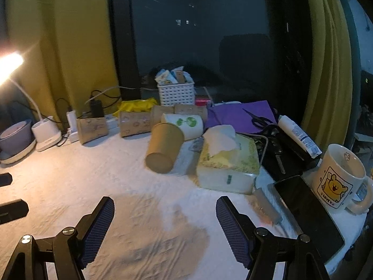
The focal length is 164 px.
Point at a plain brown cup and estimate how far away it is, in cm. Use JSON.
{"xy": [164, 148], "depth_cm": 27.7}
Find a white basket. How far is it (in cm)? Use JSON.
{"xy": [177, 94], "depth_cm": 43.0}
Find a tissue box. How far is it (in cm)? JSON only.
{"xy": [228, 163], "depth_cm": 21.8}
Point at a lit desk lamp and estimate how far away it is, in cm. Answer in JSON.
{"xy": [45, 137], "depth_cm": 44.4}
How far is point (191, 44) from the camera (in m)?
0.517
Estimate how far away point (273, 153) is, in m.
0.267
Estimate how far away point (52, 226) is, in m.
0.203
